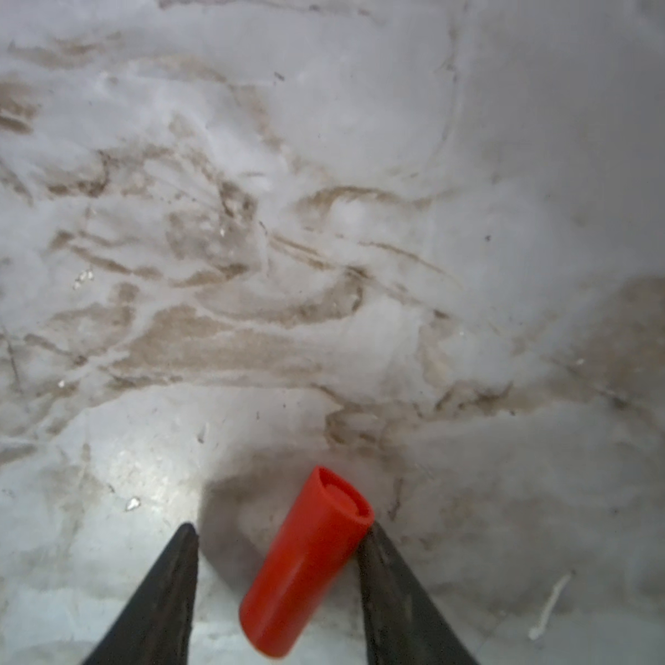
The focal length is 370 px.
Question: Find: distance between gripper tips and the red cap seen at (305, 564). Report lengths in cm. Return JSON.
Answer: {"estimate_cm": 1.0}

